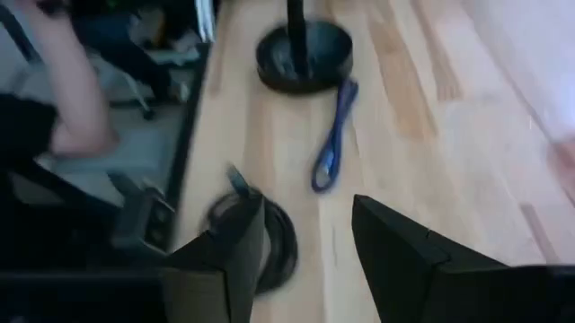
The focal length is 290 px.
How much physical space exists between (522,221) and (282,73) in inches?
11.02

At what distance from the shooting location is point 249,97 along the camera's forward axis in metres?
0.372

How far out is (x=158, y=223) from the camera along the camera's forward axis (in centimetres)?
25.3

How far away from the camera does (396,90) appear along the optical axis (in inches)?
13.69

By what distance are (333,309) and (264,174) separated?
0.468 ft

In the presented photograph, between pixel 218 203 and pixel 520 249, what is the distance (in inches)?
10.35

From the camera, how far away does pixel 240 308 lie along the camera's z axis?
73 millimetres

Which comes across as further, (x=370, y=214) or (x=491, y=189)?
(x=491, y=189)

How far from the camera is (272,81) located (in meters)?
0.357

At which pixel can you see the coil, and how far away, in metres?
(284, 240), 0.257 metres

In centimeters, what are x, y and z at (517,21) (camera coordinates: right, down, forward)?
(31.1, -18.5, 38.6)

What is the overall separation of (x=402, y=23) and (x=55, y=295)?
475mm

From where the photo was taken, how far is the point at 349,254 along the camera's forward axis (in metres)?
0.254

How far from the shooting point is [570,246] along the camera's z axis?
235mm

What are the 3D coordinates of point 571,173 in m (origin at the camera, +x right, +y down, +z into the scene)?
(0.264, 0.013, 0.267)

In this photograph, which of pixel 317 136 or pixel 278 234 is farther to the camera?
pixel 317 136

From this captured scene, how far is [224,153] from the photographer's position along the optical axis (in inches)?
12.95

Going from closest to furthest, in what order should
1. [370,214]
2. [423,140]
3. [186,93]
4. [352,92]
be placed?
[370,214]
[423,140]
[352,92]
[186,93]

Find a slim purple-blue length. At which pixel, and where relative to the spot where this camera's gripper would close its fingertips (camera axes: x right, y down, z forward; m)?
[332, 147], offset (0.039, -0.031, 0.195)
